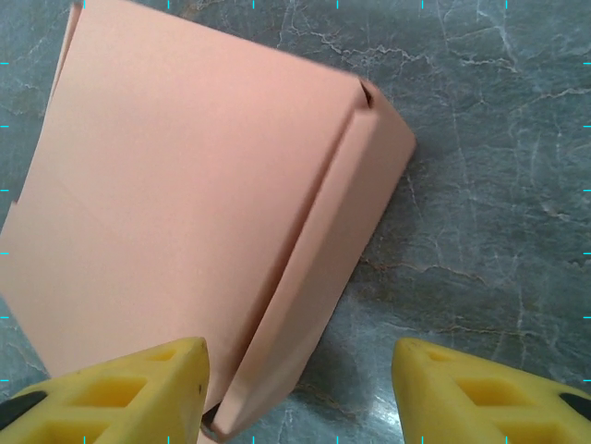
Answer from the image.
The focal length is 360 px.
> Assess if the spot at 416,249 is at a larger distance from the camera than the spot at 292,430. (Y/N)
N
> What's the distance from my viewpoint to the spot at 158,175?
About 4.9 inches
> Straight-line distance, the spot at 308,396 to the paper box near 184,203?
About 3.3 inches
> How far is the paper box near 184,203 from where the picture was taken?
About 4.6 inches
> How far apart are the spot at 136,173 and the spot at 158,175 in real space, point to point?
About 0.5 inches
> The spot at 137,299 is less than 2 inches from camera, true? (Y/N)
N
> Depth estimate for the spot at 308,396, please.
About 5.4 inches
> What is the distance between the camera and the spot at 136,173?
About 5.2 inches
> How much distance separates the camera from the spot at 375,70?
About 4.9 inches
